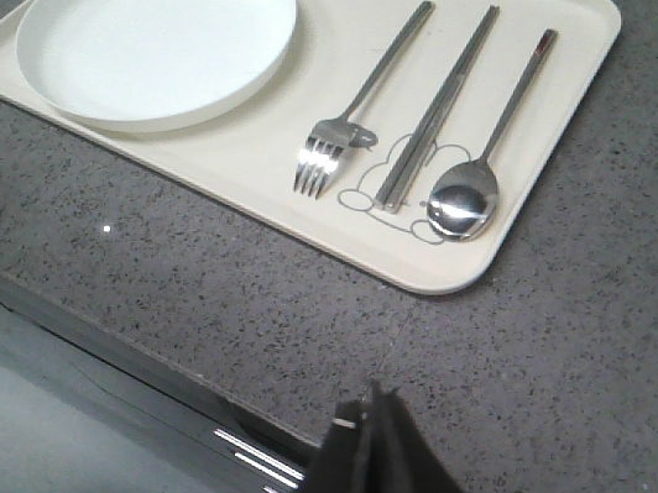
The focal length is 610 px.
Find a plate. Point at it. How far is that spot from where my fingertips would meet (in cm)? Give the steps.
Where the fingertips would meet: pixel (377, 446), depth ≈ 11.7 cm
Plate: pixel (123, 64), depth ≈ 40.5 cm
Ahead = object depth − fingertip depth = 40.5 − 11.7 = 28.8 cm
Right of the fingertips ≈ -16.1 cm
Down from the fingertips ≈ -17.4 cm
Straight-line distance = √(ahead² + right² + down²) = √(28.8² + (-16.1)² + (-17.4)²) = 37.3 cm
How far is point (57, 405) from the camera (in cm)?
127.6
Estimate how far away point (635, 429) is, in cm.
28.0
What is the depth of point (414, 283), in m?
0.31
